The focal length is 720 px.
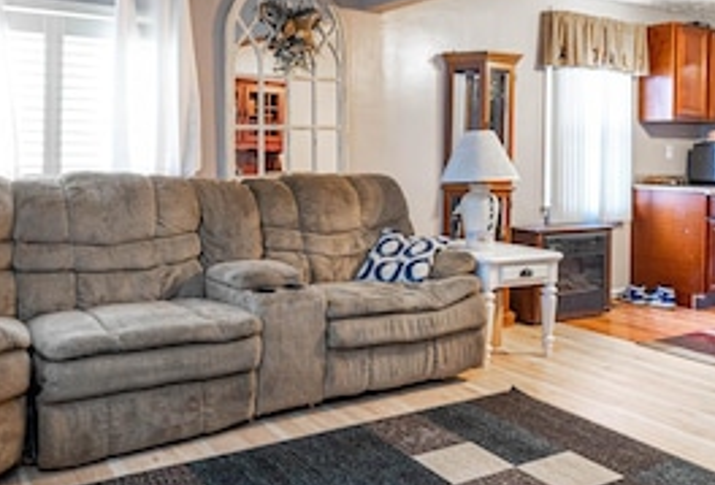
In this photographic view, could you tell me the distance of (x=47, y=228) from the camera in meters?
3.20

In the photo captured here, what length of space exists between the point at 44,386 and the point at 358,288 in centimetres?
162

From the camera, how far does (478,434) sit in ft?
10.6

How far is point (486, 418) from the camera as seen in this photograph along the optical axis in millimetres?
3413

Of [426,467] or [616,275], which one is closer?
[426,467]

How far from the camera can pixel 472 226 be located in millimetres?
4536

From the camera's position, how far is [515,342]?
472 cm

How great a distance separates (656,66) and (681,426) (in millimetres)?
3701

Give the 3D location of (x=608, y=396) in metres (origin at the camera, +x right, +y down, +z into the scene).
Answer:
(1.21, 0.73, 3.76)

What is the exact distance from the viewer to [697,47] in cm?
604

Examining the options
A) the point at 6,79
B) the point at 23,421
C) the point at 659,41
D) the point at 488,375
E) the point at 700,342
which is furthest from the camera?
the point at 659,41

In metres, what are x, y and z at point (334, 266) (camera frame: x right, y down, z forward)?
(-0.15, 0.12, 4.07)

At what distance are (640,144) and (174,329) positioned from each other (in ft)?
15.8

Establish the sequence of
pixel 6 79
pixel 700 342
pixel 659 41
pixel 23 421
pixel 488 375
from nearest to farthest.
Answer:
pixel 23 421 → pixel 6 79 → pixel 488 375 → pixel 700 342 → pixel 659 41

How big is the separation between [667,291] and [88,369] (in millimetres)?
4731

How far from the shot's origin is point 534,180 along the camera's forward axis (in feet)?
18.4

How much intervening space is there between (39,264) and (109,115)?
0.99 m

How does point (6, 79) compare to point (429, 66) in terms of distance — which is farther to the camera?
point (429, 66)

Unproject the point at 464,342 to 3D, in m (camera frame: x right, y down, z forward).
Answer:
(0.54, 0.51, 3.94)

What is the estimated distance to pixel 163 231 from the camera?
3542 millimetres

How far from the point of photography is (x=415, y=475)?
2819 mm

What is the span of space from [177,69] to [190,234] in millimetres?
948

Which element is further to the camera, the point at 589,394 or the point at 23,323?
the point at 589,394
